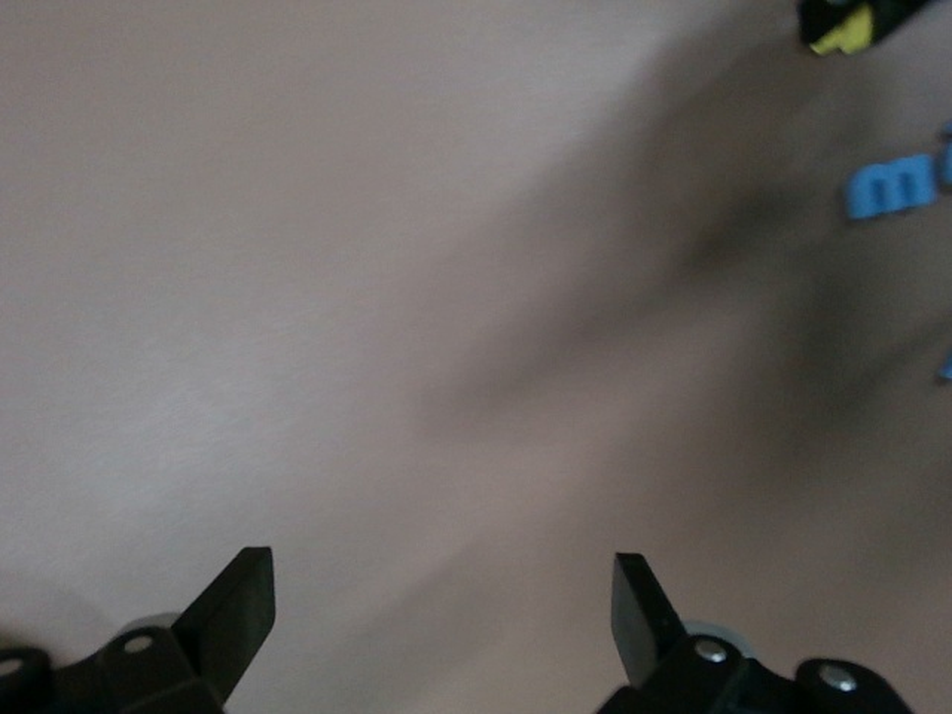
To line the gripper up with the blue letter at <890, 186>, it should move 20.9 cm to the right and 13.8 cm up.
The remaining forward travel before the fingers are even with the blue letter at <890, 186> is 12.7 cm.
